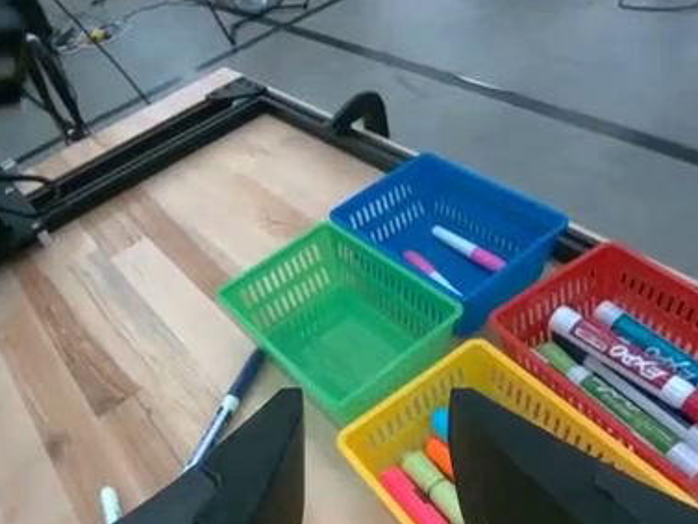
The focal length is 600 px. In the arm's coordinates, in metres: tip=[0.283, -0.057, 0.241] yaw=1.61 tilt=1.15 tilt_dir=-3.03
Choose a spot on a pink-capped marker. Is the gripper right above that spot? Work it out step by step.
Pink-capped marker: at (447, 236)
Spot straight below the gripper: below the picture
Offset right in the picture ≈ 0.057 m
Offset up in the picture ≈ 0.340 m
Picture right, in the arm's axes = (cos(yaw), sin(yaw)) = (cos(1.61), sin(1.61)) = (-0.039, 0.999)
Picture up, in the arm's axes = (-sin(yaw), cos(yaw)) = (-0.999, -0.039)
Move = offset right × picture right + offset up × picture up = 0.057 × (-0.039, 0.999) + 0.340 × (-0.999, -0.039) = (-0.342, 0.044) m
New position = tip + move = (0.283, -0.057) + (-0.342, 0.044) = (-0.059, -0.013) m
Distance to move = √((-0.342)² + 0.044²) = 0.345 m
Lined up (within 0.02 m)? 0.345 ≥ 0.02, so no
